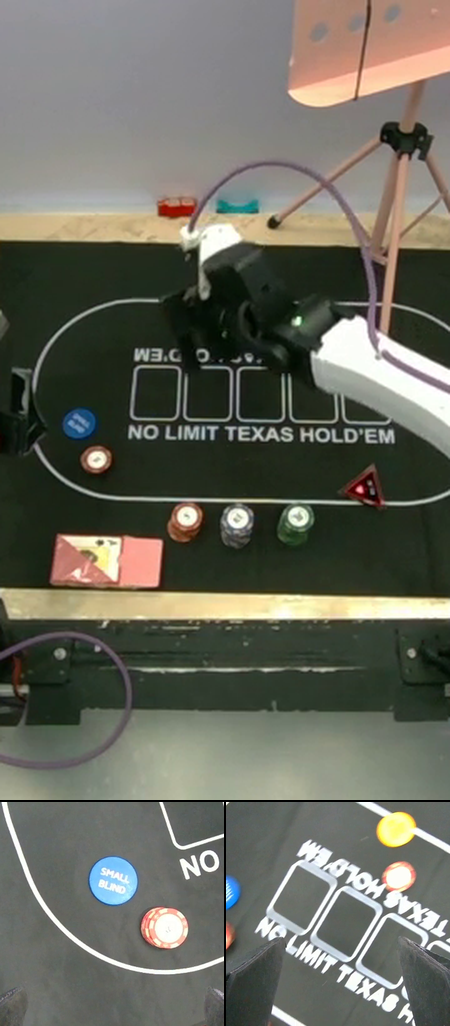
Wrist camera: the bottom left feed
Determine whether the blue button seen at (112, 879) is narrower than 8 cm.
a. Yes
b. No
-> a. Yes
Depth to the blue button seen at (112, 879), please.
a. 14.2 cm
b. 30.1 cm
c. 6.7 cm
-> b. 30.1 cm
